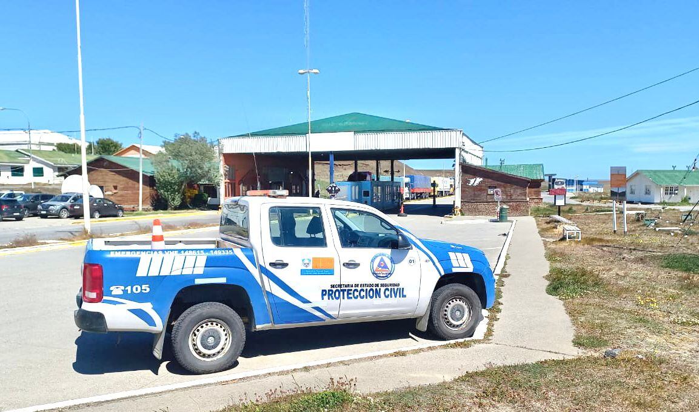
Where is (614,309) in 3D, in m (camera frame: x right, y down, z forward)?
(4.24, 1.65, 8.70)

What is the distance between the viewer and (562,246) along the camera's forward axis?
18484 millimetres

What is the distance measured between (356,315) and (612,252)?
488 inches

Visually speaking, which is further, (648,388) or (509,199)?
(509,199)

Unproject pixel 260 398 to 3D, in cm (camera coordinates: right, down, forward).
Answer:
(-82, 179, 505)

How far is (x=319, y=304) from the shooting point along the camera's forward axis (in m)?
6.41

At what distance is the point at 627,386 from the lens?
5.16 metres

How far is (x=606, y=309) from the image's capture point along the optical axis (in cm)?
875

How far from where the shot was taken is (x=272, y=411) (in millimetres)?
4625

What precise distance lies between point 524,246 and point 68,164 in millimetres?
65266

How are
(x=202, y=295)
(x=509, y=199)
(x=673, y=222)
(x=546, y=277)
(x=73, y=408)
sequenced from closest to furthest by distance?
(x=73, y=408), (x=202, y=295), (x=546, y=277), (x=673, y=222), (x=509, y=199)

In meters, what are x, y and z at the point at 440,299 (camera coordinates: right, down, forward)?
(1.19, 1.23, 7.14)

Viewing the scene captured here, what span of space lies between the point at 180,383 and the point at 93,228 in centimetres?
2457

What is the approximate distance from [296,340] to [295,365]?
117 cm

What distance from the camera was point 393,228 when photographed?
6.91 m

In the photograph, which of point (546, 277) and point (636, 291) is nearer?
point (636, 291)

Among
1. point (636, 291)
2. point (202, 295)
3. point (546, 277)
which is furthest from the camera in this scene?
point (546, 277)

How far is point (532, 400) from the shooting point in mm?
4867

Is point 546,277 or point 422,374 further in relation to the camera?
point 546,277

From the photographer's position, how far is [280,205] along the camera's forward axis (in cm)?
650

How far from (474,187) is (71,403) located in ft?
126

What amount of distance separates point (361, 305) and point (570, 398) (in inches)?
102

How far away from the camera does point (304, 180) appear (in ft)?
197
